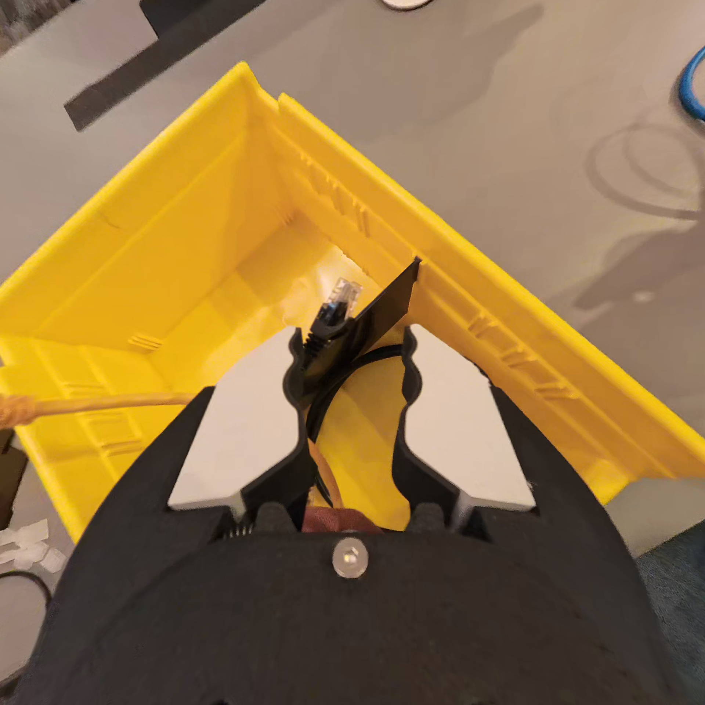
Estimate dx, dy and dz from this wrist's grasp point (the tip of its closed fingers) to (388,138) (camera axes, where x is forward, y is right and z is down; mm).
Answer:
(117, 32, -178)

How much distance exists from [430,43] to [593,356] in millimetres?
325

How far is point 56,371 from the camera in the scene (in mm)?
178

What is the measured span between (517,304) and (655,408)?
5.9cm

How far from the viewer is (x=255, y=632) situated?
4.1 centimetres

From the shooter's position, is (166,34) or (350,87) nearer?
(350,87)

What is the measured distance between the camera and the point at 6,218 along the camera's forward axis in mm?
318

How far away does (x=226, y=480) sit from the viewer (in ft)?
0.21

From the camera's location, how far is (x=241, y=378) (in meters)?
0.09

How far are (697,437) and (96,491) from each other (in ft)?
0.84

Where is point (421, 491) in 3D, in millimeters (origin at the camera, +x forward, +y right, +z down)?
(69, 16, 33)

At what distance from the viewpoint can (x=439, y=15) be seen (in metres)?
0.27

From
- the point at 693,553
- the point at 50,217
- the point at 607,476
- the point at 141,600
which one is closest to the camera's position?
the point at 141,600

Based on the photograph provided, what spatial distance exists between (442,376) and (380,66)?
12.88 inches

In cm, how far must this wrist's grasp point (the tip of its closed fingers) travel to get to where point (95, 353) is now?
19.5

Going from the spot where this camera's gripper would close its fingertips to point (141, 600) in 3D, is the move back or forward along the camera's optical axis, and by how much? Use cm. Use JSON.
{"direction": "back", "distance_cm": 9.8}

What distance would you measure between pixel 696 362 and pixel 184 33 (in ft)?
1.82

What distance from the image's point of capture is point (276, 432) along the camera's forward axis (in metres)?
0.08

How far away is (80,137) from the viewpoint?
32.0 cm

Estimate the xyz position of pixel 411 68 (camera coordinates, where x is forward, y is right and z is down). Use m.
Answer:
(0.268, 0.054, -0.258)

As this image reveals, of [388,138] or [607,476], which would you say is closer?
[607,476]

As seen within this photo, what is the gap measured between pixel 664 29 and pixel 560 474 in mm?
390

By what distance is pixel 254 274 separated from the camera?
0.25m

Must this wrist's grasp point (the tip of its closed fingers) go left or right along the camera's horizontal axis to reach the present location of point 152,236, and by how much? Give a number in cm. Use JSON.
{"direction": "left", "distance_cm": 13.1}

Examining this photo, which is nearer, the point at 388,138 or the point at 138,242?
the point at 138,242

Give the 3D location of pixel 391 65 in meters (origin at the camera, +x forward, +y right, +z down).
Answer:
(0.273, 0.036, -0.265)

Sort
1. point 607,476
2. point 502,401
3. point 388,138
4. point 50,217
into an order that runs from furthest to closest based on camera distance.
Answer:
point 50,217 > point 388,138 > point 607,476 > point 502,401
